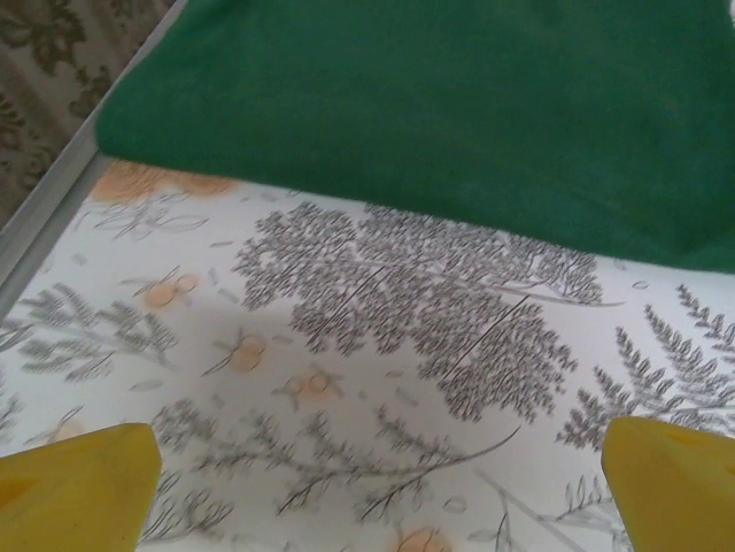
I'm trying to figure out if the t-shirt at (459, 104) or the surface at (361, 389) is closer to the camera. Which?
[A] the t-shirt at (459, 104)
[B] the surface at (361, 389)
[B]
